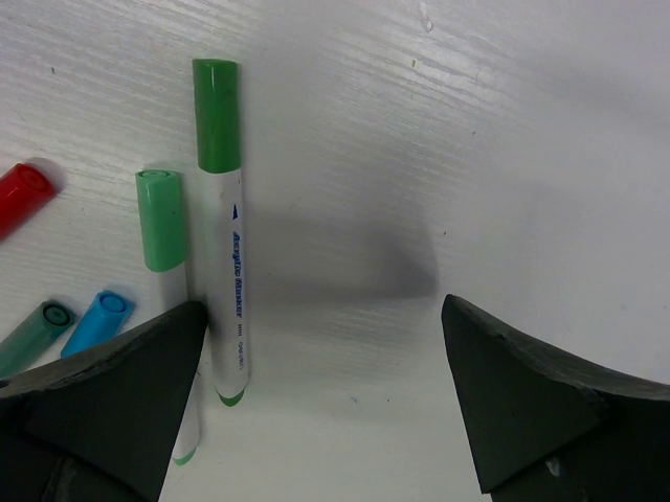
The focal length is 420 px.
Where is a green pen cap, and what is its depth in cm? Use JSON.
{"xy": [52, 318], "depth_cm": 13.9}
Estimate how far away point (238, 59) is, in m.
0.116
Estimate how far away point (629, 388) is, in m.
0.068
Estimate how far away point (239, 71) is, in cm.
11.7
